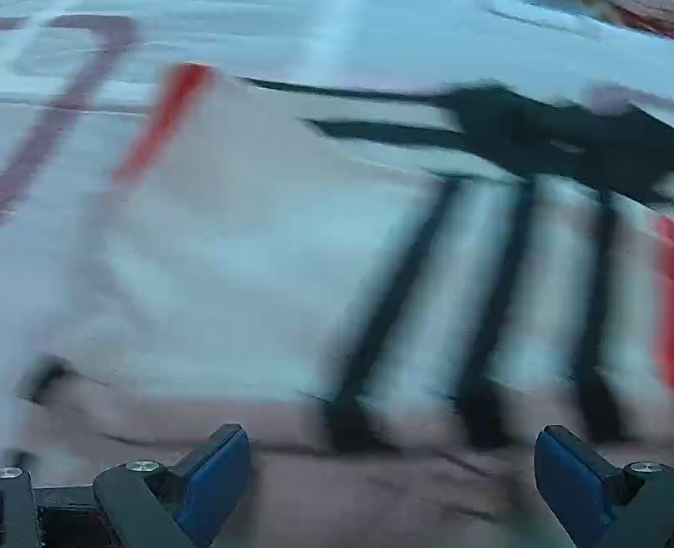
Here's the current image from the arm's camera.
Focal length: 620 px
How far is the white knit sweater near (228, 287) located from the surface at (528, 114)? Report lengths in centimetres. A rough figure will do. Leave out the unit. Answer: 21
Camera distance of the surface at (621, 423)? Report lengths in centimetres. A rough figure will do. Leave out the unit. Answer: 18
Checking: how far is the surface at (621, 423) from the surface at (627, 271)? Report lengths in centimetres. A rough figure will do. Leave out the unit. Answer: 7
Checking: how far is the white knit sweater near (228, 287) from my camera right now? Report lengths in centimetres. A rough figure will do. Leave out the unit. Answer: 22
